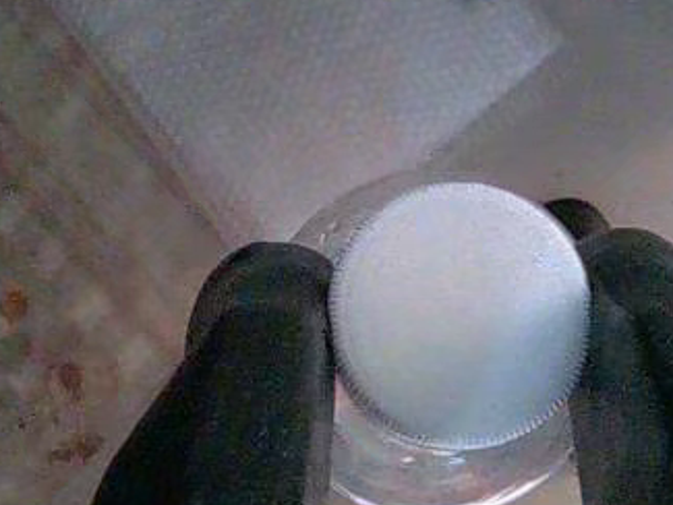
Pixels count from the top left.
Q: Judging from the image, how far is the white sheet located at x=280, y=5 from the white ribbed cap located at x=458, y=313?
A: The distance is about 57.3 cm.
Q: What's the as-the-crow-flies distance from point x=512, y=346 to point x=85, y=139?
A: ~62.9 cm
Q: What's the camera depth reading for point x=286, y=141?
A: Roughly 63.2 cm.
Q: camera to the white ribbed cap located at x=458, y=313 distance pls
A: Roughly 8.6 cm from the viewpoint.
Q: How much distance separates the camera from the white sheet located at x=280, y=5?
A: I'd say 62.4 cm.
